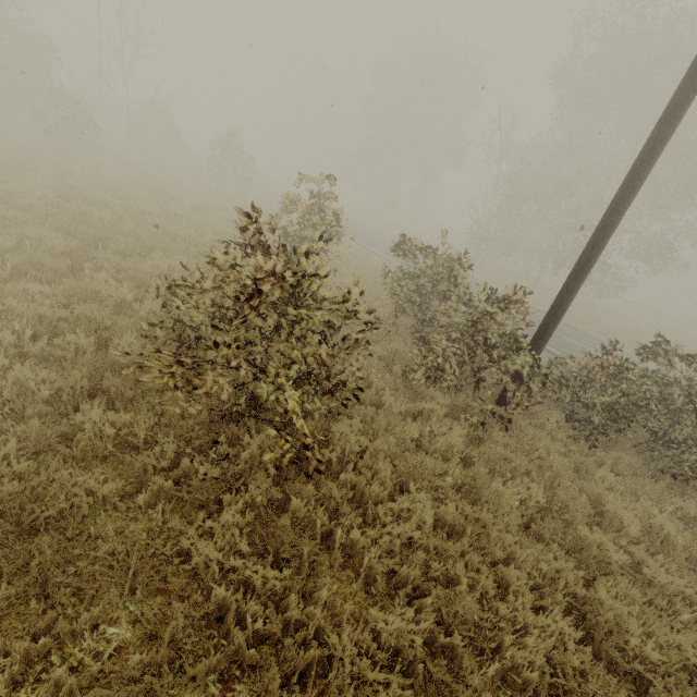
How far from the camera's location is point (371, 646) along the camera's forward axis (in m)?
3.00

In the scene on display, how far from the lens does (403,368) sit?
26.1ft

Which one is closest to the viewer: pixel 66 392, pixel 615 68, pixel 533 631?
pixel 533 631

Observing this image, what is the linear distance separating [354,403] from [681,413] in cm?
668

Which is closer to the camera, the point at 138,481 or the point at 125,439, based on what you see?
the point at 138,481

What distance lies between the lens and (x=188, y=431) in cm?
444

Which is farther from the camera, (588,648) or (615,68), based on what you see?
(615,68)

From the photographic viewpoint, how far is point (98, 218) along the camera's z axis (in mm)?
9609

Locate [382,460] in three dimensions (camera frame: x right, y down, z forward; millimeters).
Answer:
(481, 1567, 4891)

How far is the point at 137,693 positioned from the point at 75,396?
129 inches

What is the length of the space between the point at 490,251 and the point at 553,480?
22.5m

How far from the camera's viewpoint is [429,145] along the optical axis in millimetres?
31859

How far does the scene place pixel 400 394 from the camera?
22.4 feet

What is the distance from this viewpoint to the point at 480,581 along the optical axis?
151 inches

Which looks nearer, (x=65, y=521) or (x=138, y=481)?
(x=65, y=521)

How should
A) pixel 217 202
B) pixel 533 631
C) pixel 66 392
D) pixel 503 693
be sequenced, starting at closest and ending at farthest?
1. pixel 503 693
2. pixel 533 631
3. pixel 66 392
4. pixel 217 202

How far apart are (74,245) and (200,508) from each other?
738cm

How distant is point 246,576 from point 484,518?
2826 millimetres

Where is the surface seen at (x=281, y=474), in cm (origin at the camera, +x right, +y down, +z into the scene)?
(-89, 167, 462)

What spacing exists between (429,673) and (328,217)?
24.3ft
